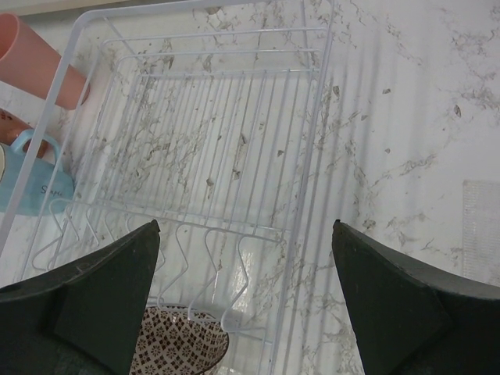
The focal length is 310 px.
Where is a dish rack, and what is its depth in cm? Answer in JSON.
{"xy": [190, 137], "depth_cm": 41.0}
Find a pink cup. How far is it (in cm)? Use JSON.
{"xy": [28, 60], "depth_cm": 39.3}
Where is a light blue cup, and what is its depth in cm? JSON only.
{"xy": [12, 155], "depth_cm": 35.7}
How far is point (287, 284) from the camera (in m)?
0.324
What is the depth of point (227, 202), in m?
0.369
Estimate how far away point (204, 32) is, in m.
0.452
